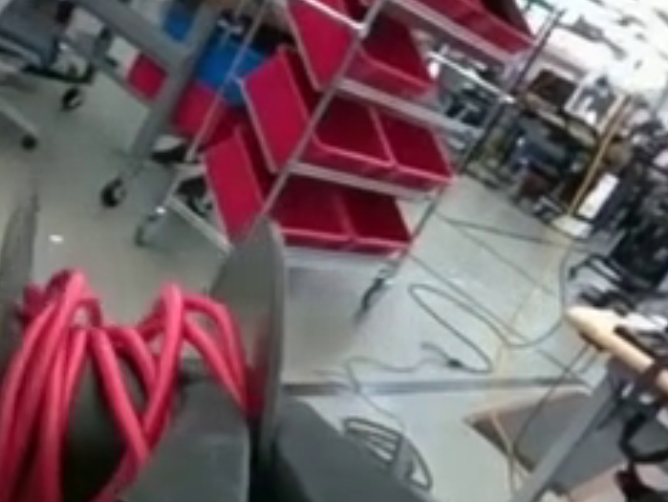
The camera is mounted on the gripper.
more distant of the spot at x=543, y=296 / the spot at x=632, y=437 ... the spot at x=543, y=296
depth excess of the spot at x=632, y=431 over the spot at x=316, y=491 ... 8.9 feet
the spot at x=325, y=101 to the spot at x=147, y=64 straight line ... 3.3 feet
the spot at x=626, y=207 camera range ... 19.9 feet
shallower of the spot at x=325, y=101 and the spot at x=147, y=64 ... the spot at x=325, y=101
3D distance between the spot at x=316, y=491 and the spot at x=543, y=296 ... 18.8 feet
